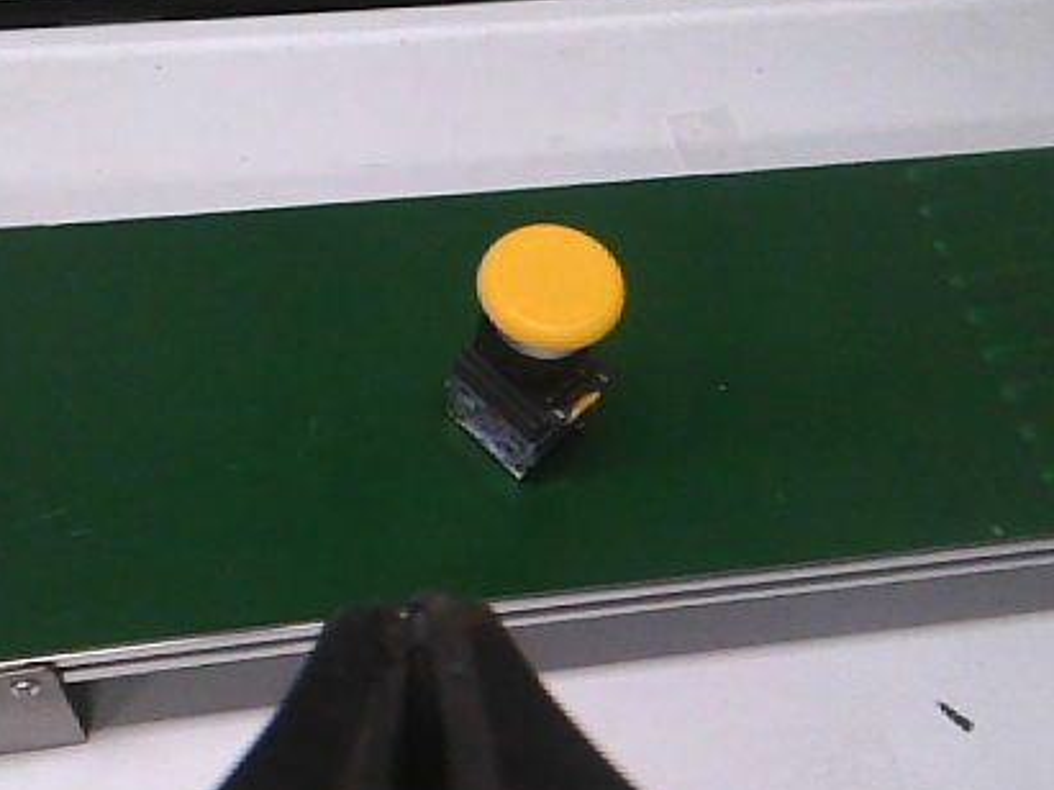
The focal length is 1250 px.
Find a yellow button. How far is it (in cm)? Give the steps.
Location: (550, 283)
Edge pixels: (478, 287), (624, 287)
Size in pixels = 624 - 478 = 146 px
Physical size ≈ 3.6 cm
Depth = focal length × physical size / size in pixels = 1250 × 3.6 / 146 = 30.8 cm
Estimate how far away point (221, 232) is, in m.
0.42
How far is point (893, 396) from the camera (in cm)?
39.9
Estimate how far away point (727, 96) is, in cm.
56.0
